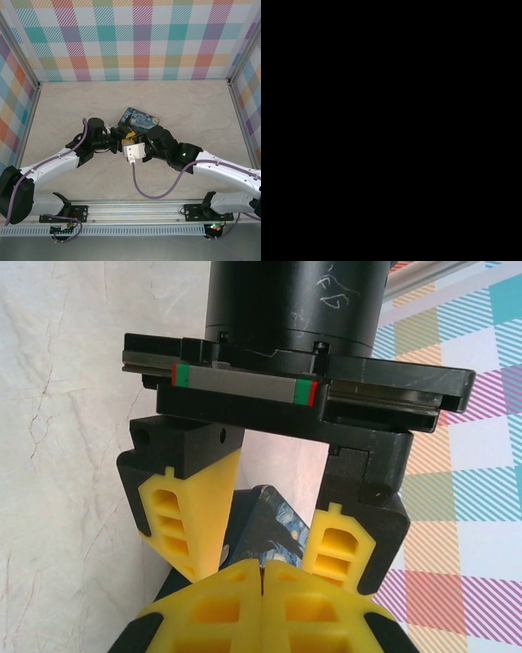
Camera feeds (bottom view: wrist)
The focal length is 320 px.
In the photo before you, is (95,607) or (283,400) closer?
(283,400)

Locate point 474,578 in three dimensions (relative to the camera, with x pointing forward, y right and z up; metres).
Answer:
(0.507, 0.348, -0.192)

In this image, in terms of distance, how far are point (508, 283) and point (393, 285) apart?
0.209 metres

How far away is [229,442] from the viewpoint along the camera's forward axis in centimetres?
13.6

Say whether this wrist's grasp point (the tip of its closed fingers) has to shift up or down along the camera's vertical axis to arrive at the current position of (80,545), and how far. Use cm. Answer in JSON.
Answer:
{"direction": "down", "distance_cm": 3.4}

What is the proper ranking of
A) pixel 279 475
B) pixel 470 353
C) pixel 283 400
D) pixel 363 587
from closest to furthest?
pixel 283 400, pixel 363 587, pixel 279 475, pixel 470 353

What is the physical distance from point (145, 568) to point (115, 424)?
0.133m

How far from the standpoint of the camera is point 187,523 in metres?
0.115

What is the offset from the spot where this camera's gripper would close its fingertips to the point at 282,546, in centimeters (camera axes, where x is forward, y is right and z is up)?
(22.9, 2.3, -5.3)

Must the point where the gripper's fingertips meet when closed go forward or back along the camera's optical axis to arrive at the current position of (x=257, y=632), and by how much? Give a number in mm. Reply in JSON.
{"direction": "back", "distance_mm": 34}

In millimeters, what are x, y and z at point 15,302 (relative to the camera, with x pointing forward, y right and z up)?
(239, -182, 116)

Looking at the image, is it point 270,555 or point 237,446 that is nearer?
point 237,446

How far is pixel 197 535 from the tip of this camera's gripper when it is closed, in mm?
36

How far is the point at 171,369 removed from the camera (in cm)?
9.7

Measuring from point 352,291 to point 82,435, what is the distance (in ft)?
0.814

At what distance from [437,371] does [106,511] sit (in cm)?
26.9

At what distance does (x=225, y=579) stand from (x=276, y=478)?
37.4 cm

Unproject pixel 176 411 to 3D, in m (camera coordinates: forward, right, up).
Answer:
(0.091, -0.023, 0.013)

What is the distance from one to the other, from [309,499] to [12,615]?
1.265 feet

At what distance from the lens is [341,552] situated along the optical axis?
98 millimetres

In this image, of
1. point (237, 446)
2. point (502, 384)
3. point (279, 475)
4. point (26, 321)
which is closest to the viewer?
point (237, 446)

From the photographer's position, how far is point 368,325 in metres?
0.091

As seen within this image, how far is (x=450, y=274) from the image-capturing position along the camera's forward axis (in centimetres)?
65.4

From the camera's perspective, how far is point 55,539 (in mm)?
239

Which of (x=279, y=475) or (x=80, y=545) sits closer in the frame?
(x=80, y=545)

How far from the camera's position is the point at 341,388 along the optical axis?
8.2 cm

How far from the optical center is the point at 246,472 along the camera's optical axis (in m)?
0.406
